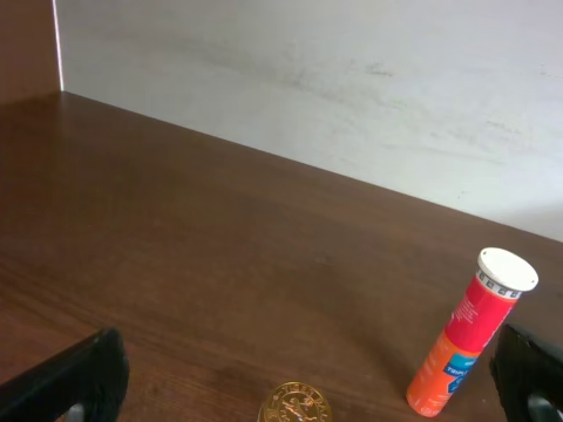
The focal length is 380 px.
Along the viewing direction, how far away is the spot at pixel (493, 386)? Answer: 11.9 inches
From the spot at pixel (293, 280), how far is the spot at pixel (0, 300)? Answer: 9.3 inches
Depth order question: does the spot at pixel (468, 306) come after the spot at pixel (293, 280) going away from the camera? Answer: no
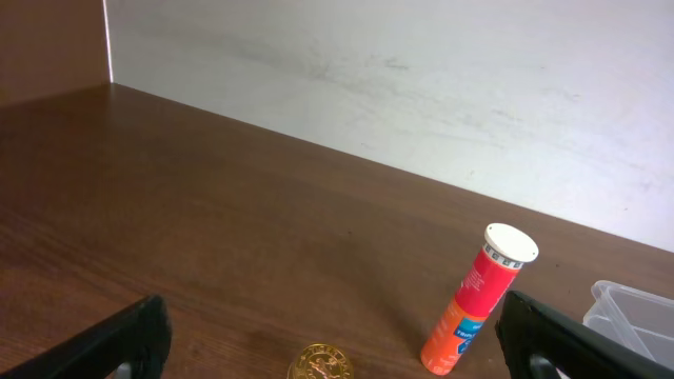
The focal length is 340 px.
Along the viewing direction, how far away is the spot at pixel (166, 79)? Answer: 25.3 inches
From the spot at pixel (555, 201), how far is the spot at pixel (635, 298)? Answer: 14.2 inches
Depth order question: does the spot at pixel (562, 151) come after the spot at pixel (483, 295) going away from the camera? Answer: yes
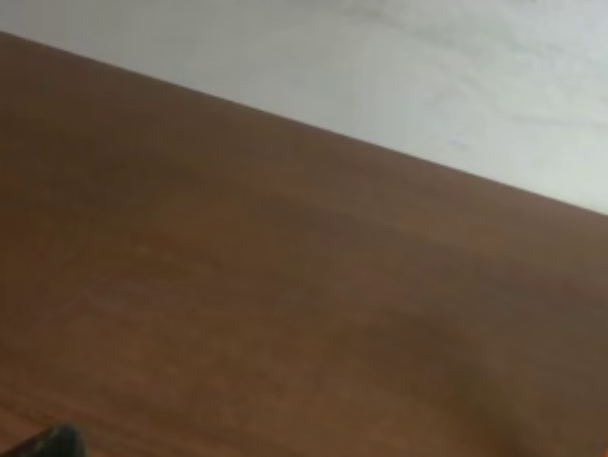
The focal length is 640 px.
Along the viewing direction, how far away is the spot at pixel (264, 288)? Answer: 16.2 inches
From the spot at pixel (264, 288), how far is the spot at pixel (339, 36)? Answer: 11.5 inches
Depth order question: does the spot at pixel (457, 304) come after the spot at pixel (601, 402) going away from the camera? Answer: yes
